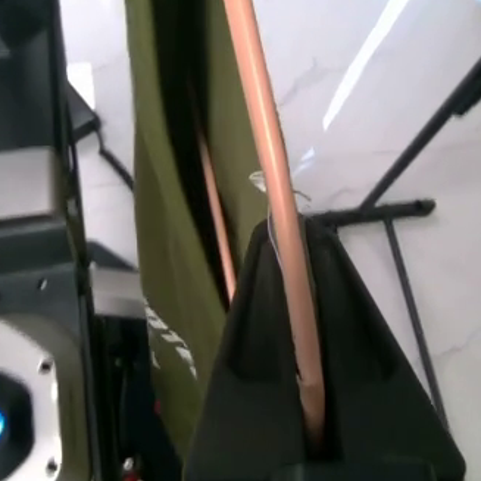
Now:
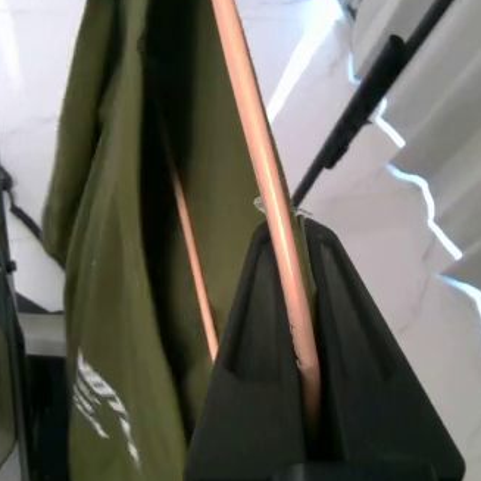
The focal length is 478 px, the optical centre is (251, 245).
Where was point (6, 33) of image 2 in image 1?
out of view
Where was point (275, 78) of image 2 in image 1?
out of view
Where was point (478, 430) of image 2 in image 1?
out of view
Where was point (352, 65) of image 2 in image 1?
out of view
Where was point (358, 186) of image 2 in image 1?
[478, 129]
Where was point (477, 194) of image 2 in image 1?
out of view
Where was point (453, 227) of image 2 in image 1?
out of view
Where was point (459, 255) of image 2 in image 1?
out of view
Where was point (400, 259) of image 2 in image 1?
out of view
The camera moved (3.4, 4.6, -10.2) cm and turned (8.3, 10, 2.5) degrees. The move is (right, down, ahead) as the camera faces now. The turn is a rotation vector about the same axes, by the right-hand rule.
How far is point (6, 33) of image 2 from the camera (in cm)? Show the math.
In image 1: out of view, so can't triangulate
Depth ~ 138.5 cm
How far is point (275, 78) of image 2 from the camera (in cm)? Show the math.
In image 1: out of view, so can't triangulate
Depth ~ 163.6 cm
